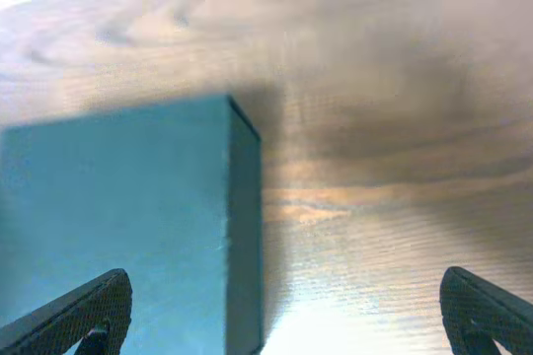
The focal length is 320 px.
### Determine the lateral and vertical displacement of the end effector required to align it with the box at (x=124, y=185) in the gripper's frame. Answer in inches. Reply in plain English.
The sideways and vertical offset from the gripper's axis to the box at (x=124, y=185) is 4 inches to the left and 1 inch down.

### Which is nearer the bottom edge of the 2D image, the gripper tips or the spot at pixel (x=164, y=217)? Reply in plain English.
The gripper tips are nearer the bottom of the 2D image than the spot at pixel (x=164, y=217).

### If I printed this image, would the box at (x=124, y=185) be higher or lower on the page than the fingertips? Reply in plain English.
The box at (x=124, y=185) is higher in the image.

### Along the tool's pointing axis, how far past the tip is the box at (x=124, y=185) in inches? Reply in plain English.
The along-axis distance from the fingertips to the box at (x=124, y=185) works out to 5 inches.

